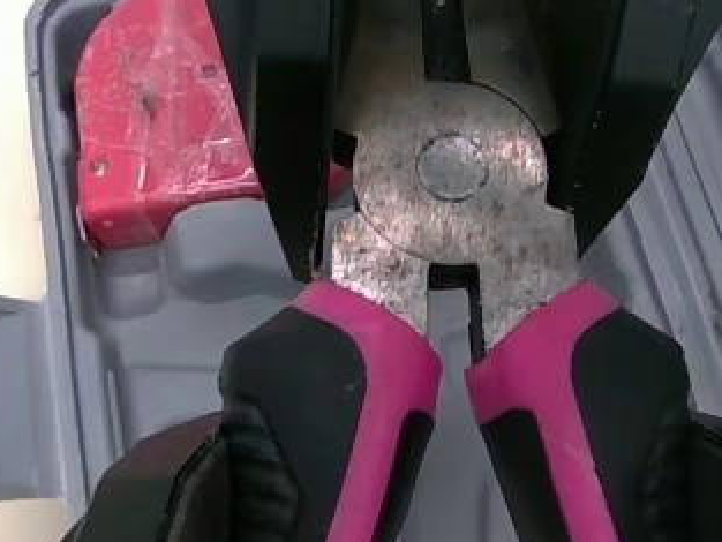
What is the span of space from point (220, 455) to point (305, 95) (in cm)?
3.7

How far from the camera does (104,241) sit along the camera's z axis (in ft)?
0.641

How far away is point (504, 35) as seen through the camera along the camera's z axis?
10.3 cm

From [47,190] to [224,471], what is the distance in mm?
126

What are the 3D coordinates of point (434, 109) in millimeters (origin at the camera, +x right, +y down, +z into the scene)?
(8, -17, 100)

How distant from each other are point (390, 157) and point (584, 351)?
0.097 ft

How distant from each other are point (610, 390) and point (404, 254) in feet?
0.084

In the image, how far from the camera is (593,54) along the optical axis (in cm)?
9.6

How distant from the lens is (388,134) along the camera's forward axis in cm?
9.9

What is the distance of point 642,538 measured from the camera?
78mm

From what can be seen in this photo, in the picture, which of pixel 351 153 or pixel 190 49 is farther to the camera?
pixel 190 49

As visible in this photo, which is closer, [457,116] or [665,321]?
[457,116]

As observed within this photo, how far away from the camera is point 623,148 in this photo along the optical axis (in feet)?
0.326

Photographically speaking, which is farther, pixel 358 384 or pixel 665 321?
pixel 665 321

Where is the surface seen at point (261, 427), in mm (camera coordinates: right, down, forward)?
(-9, 15, 84)

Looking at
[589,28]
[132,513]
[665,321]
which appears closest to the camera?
[132,513]

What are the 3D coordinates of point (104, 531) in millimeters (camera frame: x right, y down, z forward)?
(-21, 21, 72)

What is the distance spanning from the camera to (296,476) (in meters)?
0.082

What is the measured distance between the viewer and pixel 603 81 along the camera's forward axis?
9.5cm

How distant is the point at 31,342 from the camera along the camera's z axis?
174 mm

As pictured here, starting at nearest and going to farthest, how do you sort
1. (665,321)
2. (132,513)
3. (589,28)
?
1. (132,513)
2. (589,28)
3. (665,321)

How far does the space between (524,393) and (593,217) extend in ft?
0.092

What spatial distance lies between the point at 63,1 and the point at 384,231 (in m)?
0.147
